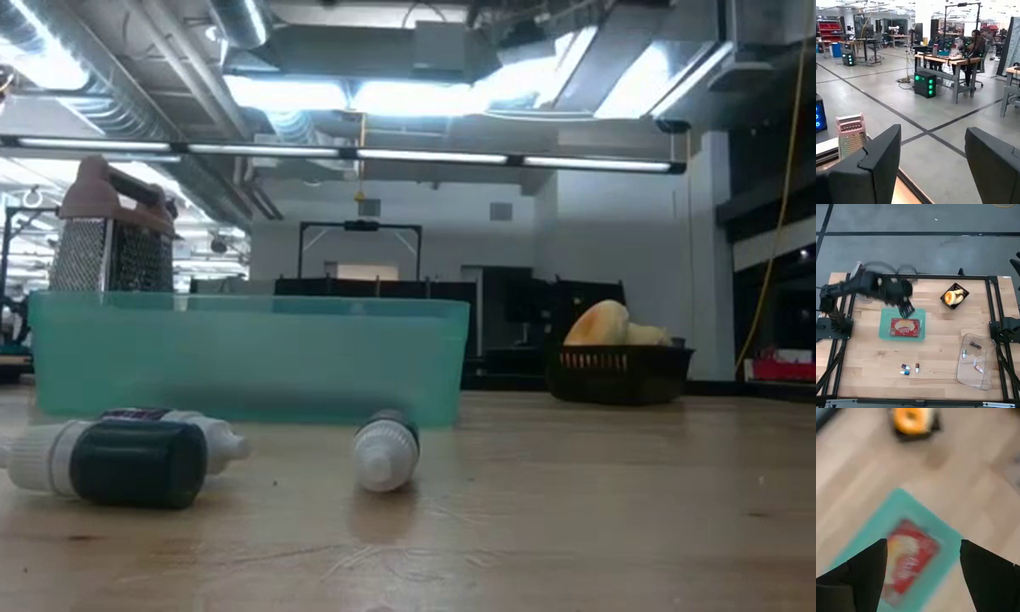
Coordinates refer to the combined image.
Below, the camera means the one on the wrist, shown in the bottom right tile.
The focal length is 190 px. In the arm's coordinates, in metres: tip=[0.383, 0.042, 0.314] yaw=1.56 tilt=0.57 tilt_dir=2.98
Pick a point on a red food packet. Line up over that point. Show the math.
Red food packet: at (909, 555)
Going straight down, the gripper lands at: (898, 553)
Offset right in the image ≈ 0.026 m
Offset up in the image ≈ -0.006 m
Image right, in the arm's axes = (cos(yaw), sin(yaw)) = (cos(1.56), sin(1.56)) = (0.011, 1.000)
Image up, in the arm's axes = (-sin(yaw), cos(yaw)) = (-1.000, 0.011)
Move = offset right * image right + offset up * image up = 0.026 * (0.011, 1.000) + (-0.006) * (-1.000, 0.011) = (0.006, 0.026) m
New position = tip + move = (0.383, 0.042) + (0.006, 0.026) = (0.389, 0.068) m
Distance to move = sqrt(0.006^2 + 0.026^2) = 0.027 m
Lined up before moving (within 0.02 m)? 0.027 >= 0.02, so no
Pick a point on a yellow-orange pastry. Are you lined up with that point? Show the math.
Yellow-orange pastry: at (912, 418)
Going straight down, the gripper lands at: (898, 553)
Offset right in the image ≈ 0.028 m
Offset up in the image ≈ 0.290 m
Image right, in the arm's axes = (cos(yaw), sin(yaw)) = (cos(1.56), sin(1.56)) = (0.011, 1.000)
Image up, in the arm's axes = (-sin(yaw), cos(yaw)) = (-1.000, 0.011)
Move = offset right * image right + offset up * image up = 0.028 * (0.011, 1.000) + 0.290 * (-1.000, 0.011) = (-0.290, 0.031) m
New position = tip + move = (0.383, 0.042) + (-0.290, 0.031) = (0.093, 0.073) m
Distance to move = sqrt((-0.290)^2 + 0.031^2) = 0.292 m
Lined up (within 0.02 m)? 0.292 >= 0.02, so no
